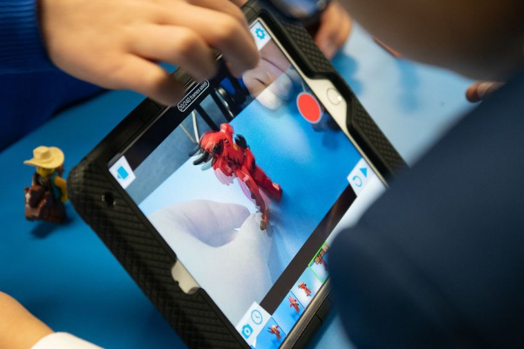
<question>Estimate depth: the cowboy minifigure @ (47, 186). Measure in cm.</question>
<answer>57.5cm</answer>
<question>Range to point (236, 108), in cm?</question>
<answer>52.9cm</answer>
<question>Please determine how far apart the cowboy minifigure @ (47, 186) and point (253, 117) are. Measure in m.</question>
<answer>0.131m</answer>
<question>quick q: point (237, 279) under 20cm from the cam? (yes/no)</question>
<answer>No</answer>
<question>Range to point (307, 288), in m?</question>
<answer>0.530m</answer>
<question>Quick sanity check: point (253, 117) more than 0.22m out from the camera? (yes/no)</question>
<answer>Yes</answer>
